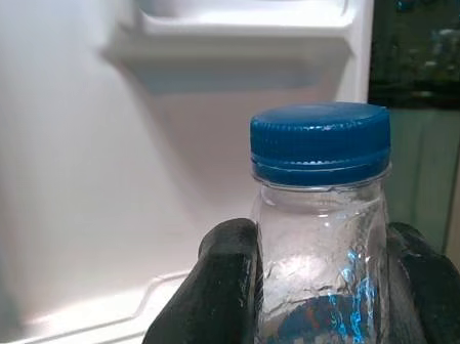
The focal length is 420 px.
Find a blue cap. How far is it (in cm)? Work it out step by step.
Position in the image: (323, 144)
Edge pixels: (251, 147), (390, 141)
Size in the image = √((390 − 251)² + (147 − 141)²) = 139 px
Real size ≈ 2.6 cm
Depth = focal length × real size ÷ size in the image = 420 × 2.6 ÷ 139 = 7.9 cm
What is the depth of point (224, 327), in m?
0.062
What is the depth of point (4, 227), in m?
0.311
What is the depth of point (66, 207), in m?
0.320
